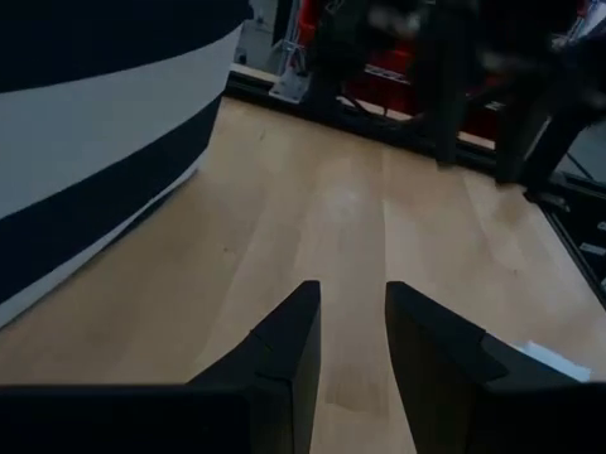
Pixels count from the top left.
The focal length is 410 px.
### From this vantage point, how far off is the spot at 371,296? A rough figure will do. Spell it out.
thirty-six centimetres

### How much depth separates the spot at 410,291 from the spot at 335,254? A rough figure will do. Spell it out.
twenty-nine centimetres

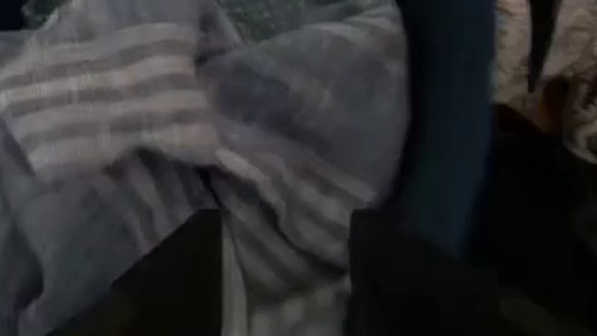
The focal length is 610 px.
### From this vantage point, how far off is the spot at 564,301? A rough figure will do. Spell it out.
forty-two centimetres

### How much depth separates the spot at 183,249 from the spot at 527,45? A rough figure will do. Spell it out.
forty-three centimetres

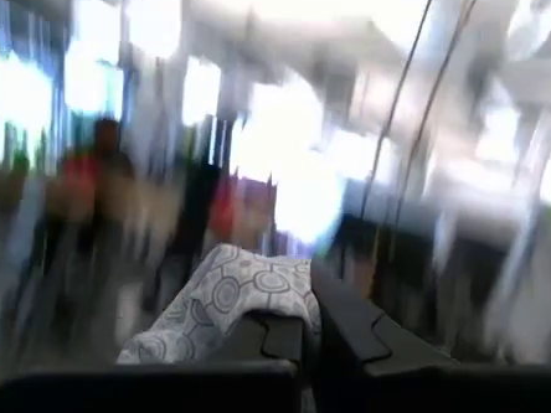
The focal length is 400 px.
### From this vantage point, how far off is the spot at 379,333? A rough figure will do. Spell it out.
seven centimetres

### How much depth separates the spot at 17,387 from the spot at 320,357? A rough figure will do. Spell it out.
four centimetres

